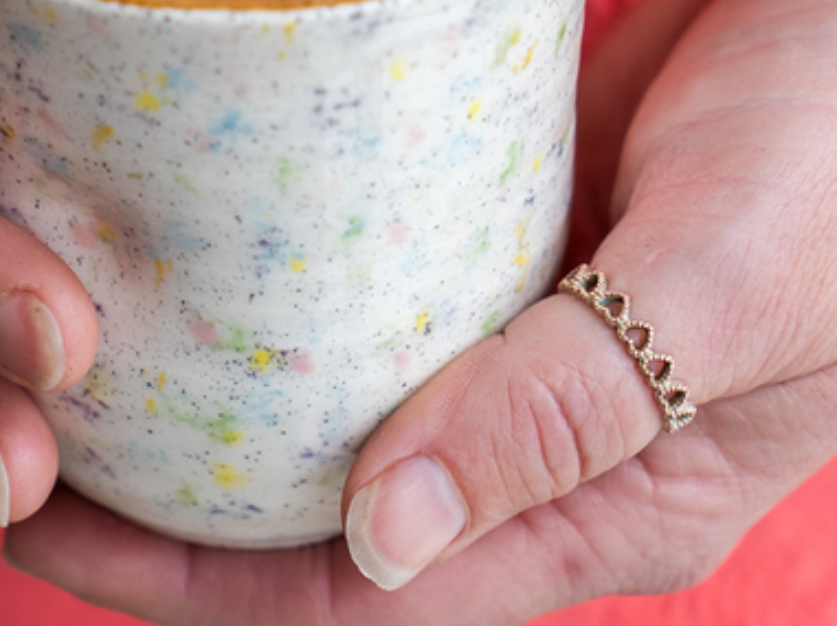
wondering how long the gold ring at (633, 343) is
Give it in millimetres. approximately 21 mm
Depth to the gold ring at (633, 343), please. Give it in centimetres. approximately 23.4 cm
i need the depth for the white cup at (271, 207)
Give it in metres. approximately 0.220 m
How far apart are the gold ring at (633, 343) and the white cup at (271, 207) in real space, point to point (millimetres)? approximately 46 mm
